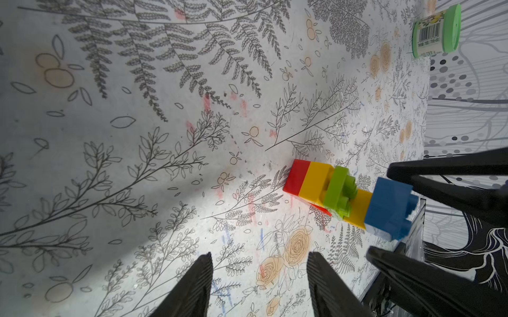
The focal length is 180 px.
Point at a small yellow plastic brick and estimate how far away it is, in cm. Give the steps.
Location: (320, 172)
Opposite edges: (310, 202), (321, 163)
Apparent size = √((321 − 310)² + (202 − 163)²) = 41 px
Real size ≈ 3.2 cm
Distance from the camera = focal length × real size / apparent size = 180 × 3.2 / 41 = 14.0 cm
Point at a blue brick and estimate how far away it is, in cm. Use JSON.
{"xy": [394, 203], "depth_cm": 11.3}
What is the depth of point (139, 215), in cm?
10.1
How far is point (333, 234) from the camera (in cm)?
23.5
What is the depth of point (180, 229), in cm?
11.6
